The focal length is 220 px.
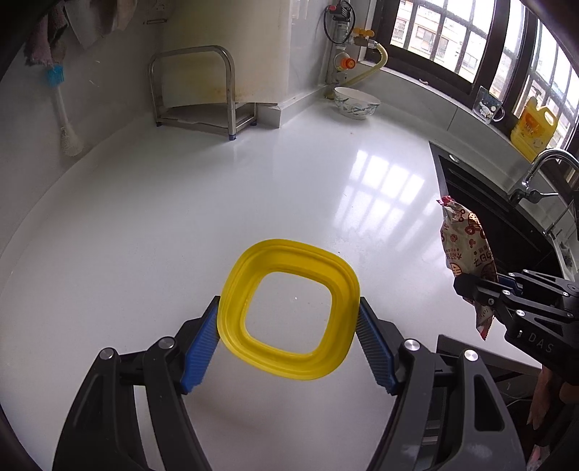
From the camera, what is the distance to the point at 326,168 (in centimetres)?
31.9

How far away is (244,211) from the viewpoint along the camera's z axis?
9.85 inches

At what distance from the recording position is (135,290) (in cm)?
17.7

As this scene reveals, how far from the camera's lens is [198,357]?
0.075 m

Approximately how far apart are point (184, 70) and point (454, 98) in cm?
76.2

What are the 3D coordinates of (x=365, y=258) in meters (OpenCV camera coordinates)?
(0.082, 0.017, 0.230)

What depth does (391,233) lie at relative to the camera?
0.839 feet

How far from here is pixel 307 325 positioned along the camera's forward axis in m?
0.182

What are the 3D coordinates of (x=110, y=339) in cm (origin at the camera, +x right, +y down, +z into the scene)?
(-16.9, 9.1, 14.3)

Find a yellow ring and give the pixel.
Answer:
(289,315)

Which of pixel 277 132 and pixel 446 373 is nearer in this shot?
pixel 446 373

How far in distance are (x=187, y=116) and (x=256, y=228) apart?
30.5 centimetres

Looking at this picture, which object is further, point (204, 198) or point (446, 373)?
point (204, 198)

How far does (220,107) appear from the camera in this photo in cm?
34.9

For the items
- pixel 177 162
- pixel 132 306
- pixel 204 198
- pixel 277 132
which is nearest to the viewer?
pixel 132 306

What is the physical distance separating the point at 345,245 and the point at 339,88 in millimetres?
459

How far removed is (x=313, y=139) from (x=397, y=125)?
0.323m

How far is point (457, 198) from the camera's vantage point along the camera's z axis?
49.2 cm
